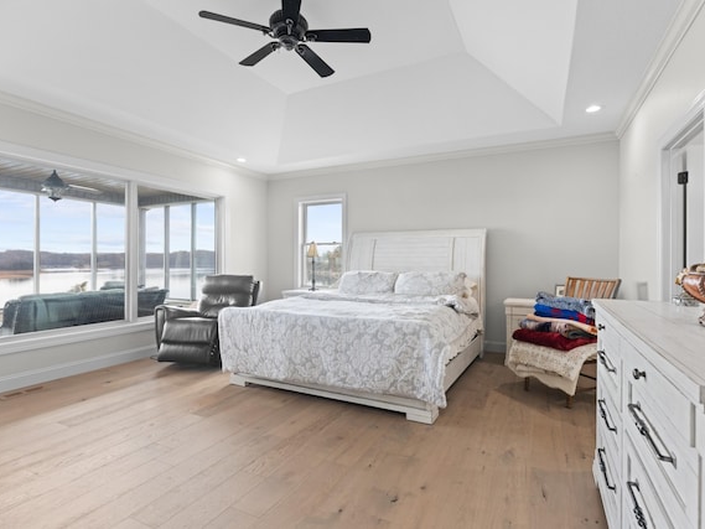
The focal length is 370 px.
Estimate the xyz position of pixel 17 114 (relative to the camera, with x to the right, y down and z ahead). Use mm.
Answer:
(-3038, -1364, 3504)

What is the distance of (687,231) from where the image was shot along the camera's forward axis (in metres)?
2.47

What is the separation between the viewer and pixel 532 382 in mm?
3566

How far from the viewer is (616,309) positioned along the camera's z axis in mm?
1509

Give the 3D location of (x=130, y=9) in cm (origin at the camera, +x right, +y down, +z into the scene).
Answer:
(-165, -190, 283)

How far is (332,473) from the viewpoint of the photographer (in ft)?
6.88

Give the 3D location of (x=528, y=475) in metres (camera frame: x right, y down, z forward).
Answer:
(0.99, 1.18, 2.03)

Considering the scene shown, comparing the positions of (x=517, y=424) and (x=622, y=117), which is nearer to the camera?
(x=517, y=424)

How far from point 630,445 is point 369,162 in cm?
481

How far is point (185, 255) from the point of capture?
5.34 m

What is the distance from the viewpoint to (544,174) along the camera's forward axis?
14.6ft

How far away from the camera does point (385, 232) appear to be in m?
5.34

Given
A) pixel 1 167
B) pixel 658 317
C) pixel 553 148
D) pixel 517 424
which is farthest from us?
pixel 553 148

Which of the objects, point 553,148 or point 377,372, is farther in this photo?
point 553,148

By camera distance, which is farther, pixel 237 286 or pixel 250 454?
pixel 237 286

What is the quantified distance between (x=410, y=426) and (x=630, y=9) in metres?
2.97

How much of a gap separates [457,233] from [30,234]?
4661 millimetres

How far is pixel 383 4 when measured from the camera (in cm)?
278

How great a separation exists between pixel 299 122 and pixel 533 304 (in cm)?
348

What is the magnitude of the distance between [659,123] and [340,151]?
11.3 feet

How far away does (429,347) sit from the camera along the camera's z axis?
265 cm

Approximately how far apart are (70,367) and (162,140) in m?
2.69

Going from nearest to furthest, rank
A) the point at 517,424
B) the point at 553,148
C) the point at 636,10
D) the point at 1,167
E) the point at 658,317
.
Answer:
the point at 658,317, the point at 636,10, the point at 517,424, the point at 1,167, the point at 553,148
